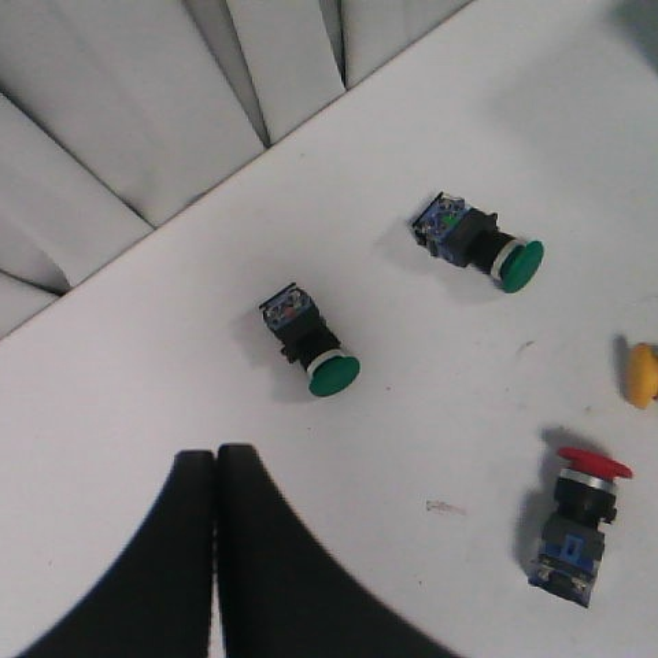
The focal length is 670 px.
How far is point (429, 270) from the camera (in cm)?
48.2
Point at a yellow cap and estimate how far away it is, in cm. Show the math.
Position in the image: (644, 374)
Opposite edges: (644, 344), (644, 407)
Size in pixels = 407 - 344 = 63 px
True size ≈ 3.6 cm
Depth = focal length · true size / size in pixels = 670 · 3.6 / 63 = 38.3 cm
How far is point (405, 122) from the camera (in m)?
0.535
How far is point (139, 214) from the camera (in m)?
0.554
